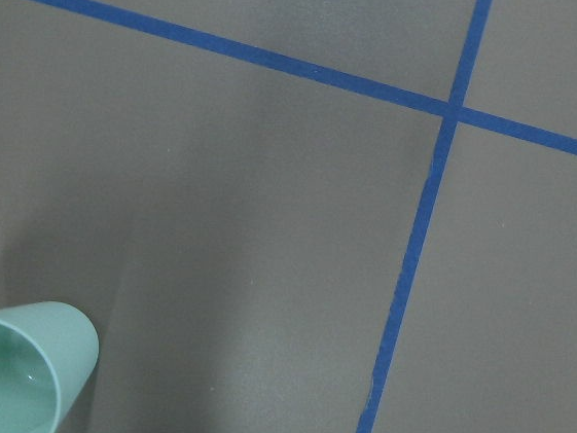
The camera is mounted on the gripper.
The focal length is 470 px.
Compute the depth of the spot at <155, 251> in camera coordinates.
[A] 0.577 metres
[B] 0.300 metres
Answer: B
distance from the spot at <88, 338> to the spot at <426, 382>?
[A] 0.104 metres
[B] 0.215 metres
[C] 0.446 metres
[D] 0.050 metres
Answer: B
Please determine how far apart the spot at <155, 251> and the spot at <53, 135> are.
[A] 0.095 metres
[B] 0.824 metres
[C] 0.401 metres
[D] 0.196 metres
Answer: A
What distance separates the spot at <524, 13> from the spot at <169, 41>?
[A] 0.227 metres
[B] 0.157 metres
[C] 0.331 metres
[D] 0.108 metres
Answer: A
Depth of the spot at <426, 382> from the viewer?
[A] 0.562 metres
[B] 1.818 metres
[C] 0.312 metres
[D] 1.011 metres
Answer: C
